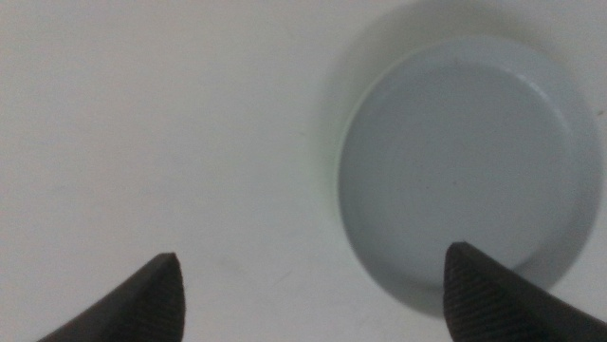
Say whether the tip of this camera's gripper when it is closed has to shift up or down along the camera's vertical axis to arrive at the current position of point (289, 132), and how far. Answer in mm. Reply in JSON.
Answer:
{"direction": "up", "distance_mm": 56}

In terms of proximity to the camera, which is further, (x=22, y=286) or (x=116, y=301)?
(x=22, y=286)

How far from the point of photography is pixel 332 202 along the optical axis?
292mm

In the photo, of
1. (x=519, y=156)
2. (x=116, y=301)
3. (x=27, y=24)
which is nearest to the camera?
(x=116, y=301)

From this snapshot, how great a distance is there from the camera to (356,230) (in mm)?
291

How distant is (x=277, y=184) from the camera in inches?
11.41

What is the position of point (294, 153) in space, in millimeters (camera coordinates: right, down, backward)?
(-9, -13, -291)

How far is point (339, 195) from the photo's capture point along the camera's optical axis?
0.279m

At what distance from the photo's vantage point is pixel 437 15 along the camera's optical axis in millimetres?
301

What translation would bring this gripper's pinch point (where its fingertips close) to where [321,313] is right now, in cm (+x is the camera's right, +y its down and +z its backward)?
(0.5, 6.8, -17.8)

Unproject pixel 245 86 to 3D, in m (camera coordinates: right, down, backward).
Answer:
(-0.042, -0.057, -0.286)

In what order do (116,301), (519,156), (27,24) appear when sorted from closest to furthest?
1. (116,301)
2. (27,24)
3. (519,156)

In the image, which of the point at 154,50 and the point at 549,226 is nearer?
the point at 154,50

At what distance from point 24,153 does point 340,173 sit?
19.9 centimetres

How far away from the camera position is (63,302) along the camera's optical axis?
0.276 m

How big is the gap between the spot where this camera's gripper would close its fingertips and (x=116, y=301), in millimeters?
53

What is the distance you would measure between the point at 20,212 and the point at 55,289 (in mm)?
53

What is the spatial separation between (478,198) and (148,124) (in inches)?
9.06

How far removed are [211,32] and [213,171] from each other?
3.57 inches

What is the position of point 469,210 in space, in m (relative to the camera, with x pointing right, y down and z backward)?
(0.113, 0.026, -0.303)

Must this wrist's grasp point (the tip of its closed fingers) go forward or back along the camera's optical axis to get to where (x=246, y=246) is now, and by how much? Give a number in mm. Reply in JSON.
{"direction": "forward", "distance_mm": 170}

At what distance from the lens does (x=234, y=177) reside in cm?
28.7

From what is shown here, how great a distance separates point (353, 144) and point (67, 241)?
0.637 feet

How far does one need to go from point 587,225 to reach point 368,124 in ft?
0.571

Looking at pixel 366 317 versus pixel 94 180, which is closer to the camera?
pixel 94 180

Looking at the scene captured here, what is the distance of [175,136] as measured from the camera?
28.1 cm

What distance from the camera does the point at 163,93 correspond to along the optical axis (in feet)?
0.917
